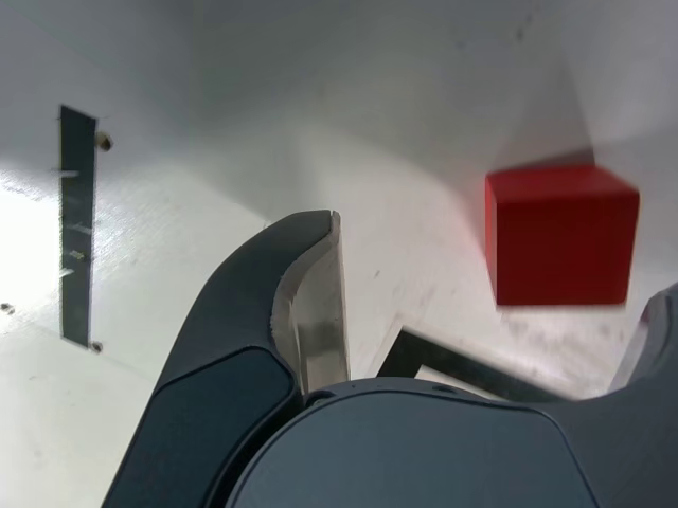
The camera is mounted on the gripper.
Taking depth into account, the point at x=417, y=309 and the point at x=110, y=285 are 17.3 centimetres apart.
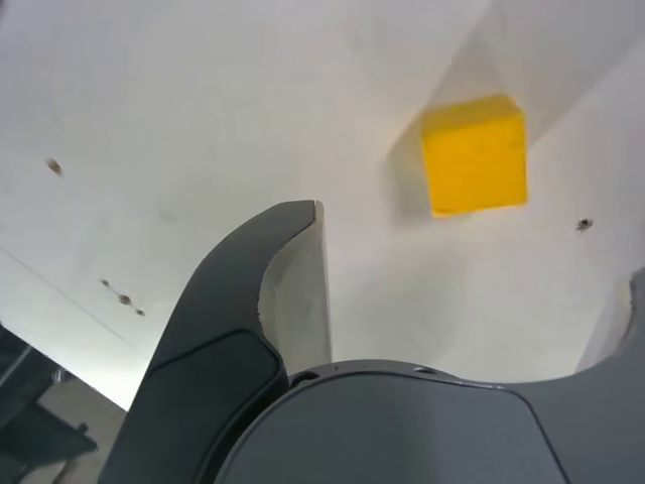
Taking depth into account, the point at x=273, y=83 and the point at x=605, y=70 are 15.2 centimetres apart.
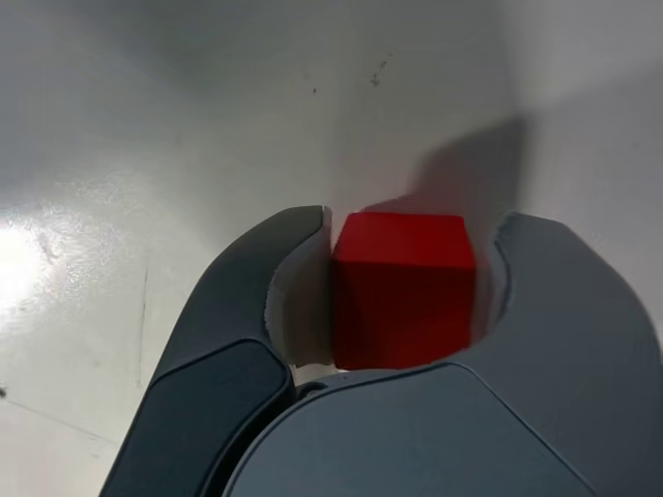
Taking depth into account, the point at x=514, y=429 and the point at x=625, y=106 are 11.5 centimetres apart.
